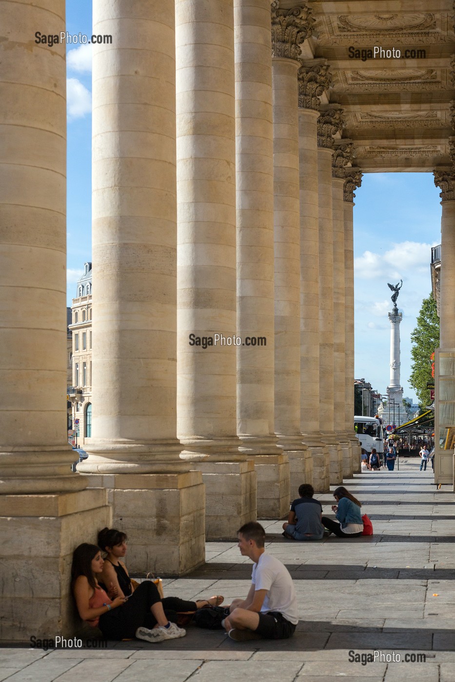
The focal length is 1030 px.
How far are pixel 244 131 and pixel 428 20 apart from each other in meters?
28.4

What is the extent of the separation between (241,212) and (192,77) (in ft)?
30.2

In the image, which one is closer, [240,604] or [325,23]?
[240,604]

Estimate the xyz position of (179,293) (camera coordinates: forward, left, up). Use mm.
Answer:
(37406, 1733, 1724)

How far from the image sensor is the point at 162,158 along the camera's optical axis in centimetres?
2992

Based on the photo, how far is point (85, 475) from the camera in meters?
22.5

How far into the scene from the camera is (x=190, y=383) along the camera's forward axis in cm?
3712

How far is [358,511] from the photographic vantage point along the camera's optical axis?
38594 millimetres

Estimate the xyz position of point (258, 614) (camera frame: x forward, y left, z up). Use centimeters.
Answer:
(1978, -60, -524)

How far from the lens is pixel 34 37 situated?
21609mm

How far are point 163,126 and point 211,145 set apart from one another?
773 centimetres

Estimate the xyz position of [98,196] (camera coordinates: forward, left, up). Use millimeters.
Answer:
(29797, 3719, 4191)

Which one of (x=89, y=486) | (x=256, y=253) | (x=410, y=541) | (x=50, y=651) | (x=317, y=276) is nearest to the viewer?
(x=50, y=651)

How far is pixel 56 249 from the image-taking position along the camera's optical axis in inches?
865

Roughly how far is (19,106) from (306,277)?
45012mm

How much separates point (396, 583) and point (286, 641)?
303 inches

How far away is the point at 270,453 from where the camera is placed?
4506cm

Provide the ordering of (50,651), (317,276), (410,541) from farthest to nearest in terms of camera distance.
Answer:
(317,276) > (410,541) > (50,651)

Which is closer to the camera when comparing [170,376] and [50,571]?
[50,571]

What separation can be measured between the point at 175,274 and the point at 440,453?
42.0 meters

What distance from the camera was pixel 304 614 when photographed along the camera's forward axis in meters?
22.5

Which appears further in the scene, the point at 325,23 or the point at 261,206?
the point at 325,23

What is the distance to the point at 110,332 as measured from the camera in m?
29.1
